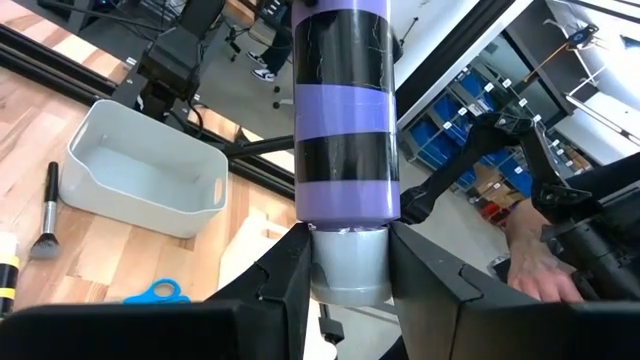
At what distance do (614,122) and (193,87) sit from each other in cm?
494.8

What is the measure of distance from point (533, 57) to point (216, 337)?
5096 mm

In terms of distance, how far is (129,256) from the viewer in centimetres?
40.1

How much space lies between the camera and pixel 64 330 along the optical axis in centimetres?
3.5

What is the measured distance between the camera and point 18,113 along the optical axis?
435mm

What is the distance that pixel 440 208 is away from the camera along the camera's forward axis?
4.235 m

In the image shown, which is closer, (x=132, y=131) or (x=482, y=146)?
(x=132, y=131)

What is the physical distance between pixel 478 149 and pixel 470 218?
15.166ft

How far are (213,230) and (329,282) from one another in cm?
46.2

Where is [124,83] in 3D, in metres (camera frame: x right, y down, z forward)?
(-0.349, -0.176, 0.566)

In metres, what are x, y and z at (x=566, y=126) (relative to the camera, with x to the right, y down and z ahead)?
(3.227, -0.748, 4.226)

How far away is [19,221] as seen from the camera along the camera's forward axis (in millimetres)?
349

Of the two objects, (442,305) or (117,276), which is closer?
(442,305)

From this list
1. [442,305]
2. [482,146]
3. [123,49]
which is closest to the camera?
[442,305]

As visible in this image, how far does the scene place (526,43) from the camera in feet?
13.173

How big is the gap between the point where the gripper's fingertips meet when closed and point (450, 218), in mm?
4416

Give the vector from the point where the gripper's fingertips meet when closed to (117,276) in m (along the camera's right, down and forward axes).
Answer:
(-0.250, 0.090, 0.267)

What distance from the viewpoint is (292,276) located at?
0.223 ft

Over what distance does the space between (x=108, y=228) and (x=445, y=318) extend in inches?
17.91

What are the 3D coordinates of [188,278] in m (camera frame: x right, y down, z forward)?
(-0.180, 0.128, 0.434)

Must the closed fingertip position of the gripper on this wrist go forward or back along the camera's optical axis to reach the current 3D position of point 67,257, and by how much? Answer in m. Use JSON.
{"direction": "forward", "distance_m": 0.246}

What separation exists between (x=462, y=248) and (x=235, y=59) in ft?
10.631

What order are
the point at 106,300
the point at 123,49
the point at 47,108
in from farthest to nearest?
1. the point at 123,49
2. the point at 47,108
3. the point at 106,300

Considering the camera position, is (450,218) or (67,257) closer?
(67,257)

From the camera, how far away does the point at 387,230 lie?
0.328ft

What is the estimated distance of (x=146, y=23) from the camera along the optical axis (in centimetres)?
224.7

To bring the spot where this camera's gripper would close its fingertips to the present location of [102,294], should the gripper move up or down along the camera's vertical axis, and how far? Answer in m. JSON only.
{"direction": "down", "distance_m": 0.104}
